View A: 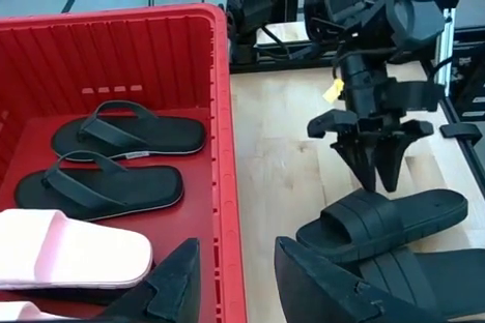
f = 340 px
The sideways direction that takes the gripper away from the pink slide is right.
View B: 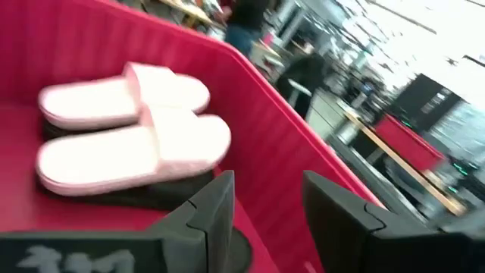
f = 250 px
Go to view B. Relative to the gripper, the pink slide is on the left.
